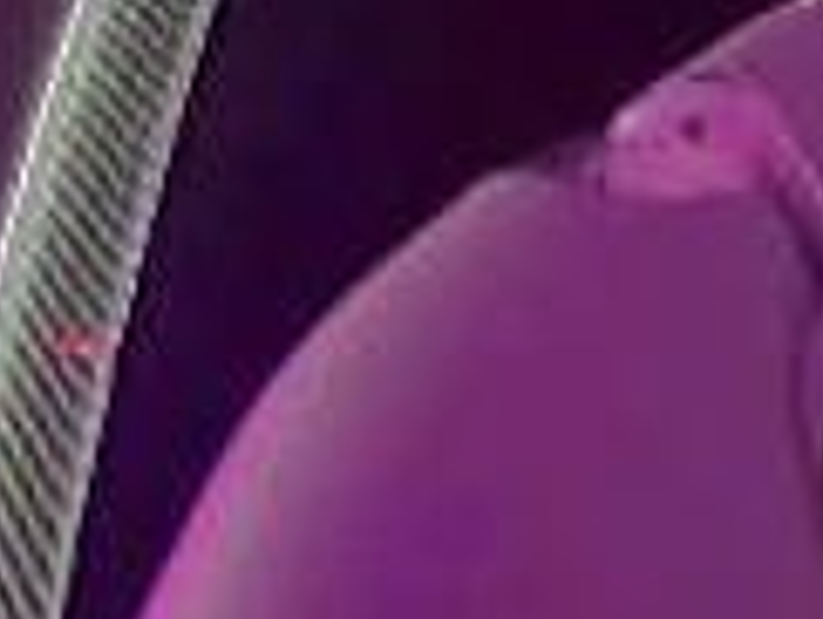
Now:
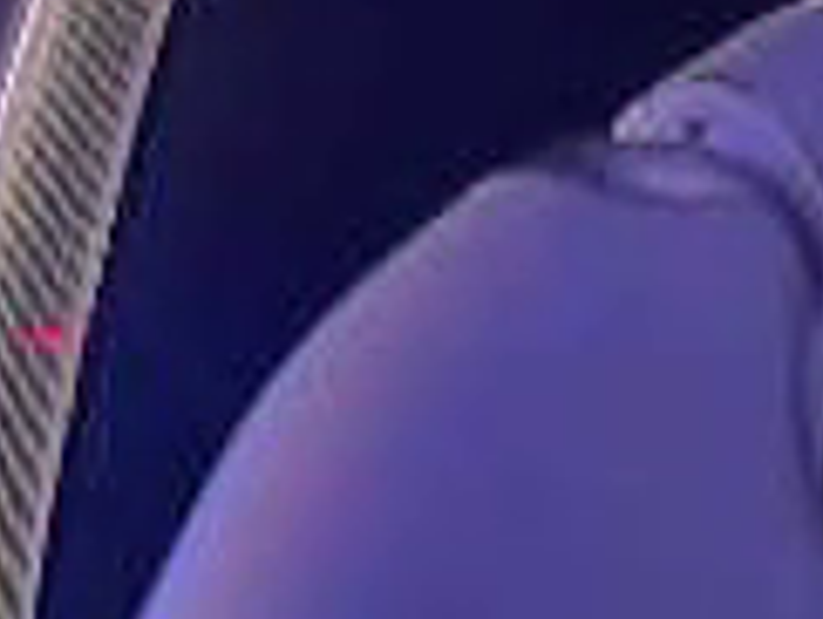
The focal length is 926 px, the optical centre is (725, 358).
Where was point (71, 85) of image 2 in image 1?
[112, 93]
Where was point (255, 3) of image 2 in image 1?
[294, 24]
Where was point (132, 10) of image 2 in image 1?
[171, 25]
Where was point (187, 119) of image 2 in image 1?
[224, 136]
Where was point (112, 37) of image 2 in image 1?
[150, 52]
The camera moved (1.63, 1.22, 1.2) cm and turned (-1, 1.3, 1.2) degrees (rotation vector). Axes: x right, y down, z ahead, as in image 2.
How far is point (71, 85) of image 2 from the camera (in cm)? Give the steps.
Same point in image 1: (112, 93)
Lens distortion: too large to triangulate
Depth ≈ 131.1 cm
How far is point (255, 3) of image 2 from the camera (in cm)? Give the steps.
Same point in image 1: (294, 24)
Lens distortion: too large to triangulate
Depth ≈ 128.8 cm
